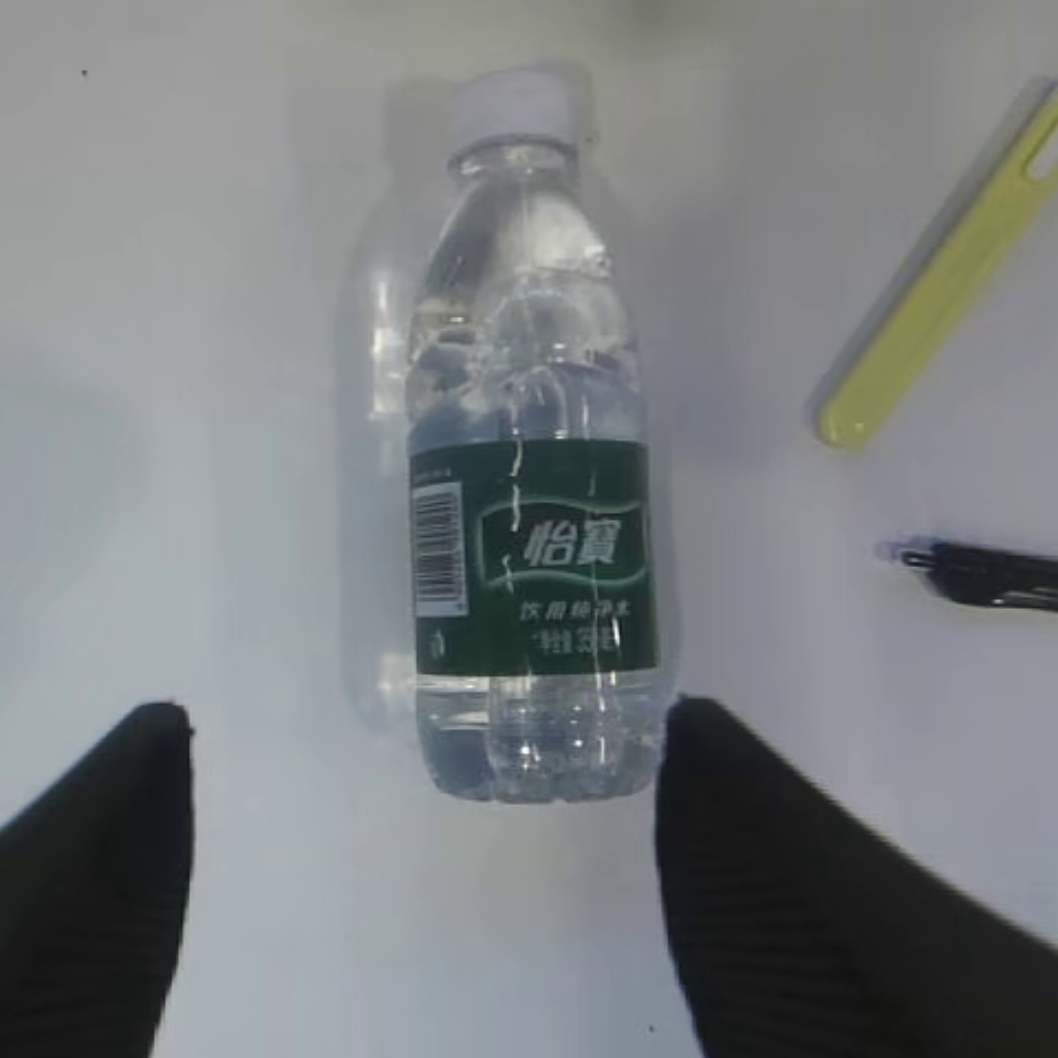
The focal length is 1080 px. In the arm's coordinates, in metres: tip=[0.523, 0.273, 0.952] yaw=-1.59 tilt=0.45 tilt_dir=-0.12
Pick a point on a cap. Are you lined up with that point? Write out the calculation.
Cap: pixel (510, 104)
Spot straight below the gripper: (385, 662)
Error right in the picture ~ 0.028 m
Error up in the picture ~ 0.141 m
Picture right, in the arm's axes = (cos(yaw), sin(yaw)) = (cos(-1.59), sin(-1.59)) = (-0.019, -1.000)
Picture up, in the arm's axes = (-sin(yaw), cos(yaw)) = (1.000, -0.019)
Move = error right * picture right + error up * picture up = 0.028 * (-0.019, -1.000) + 0.141 * (1.000, -0.019) = (0.140, -0.031) m
Target = tip + move = (0.523, 0.273) + (0.140, -0.031) = (0.663, 0.242) m
Length of the move = sqrt(0.140**2 + (-0.031)**2) = 0.143 m
Lined up (within 0.02 m)? 0.143 >= 0.02, so no
